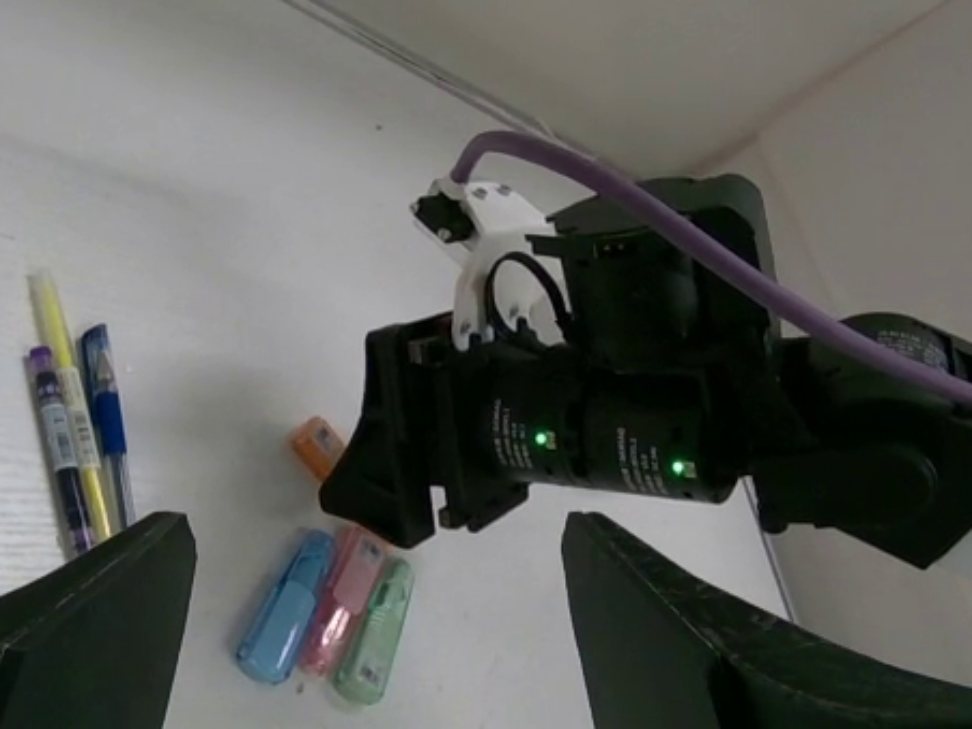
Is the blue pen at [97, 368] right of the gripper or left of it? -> Left.
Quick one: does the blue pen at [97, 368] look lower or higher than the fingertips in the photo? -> Higher.
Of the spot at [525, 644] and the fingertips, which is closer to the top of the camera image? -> The fingertips.
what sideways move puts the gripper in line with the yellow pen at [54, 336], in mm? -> Left by 152 millimetres.
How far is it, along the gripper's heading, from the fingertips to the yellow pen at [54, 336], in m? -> Around 0.190 metres.
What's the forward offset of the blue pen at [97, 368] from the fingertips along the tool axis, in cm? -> Around 18.3 centimetres.
